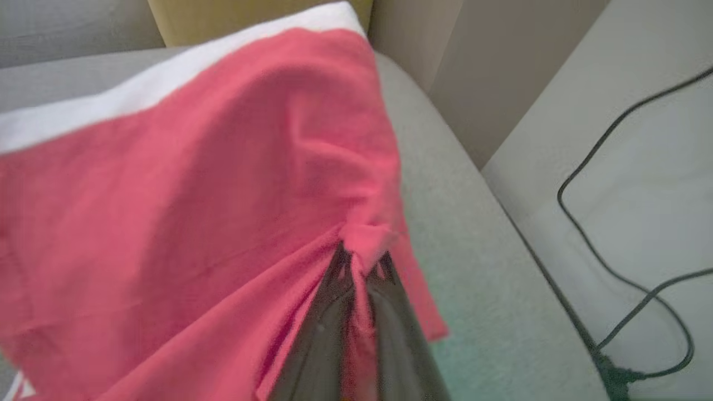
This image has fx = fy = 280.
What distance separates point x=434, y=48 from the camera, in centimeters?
33.1 centimetres

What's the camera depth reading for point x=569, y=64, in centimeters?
38.2 centimetres

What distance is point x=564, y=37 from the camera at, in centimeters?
34.9 centimetres

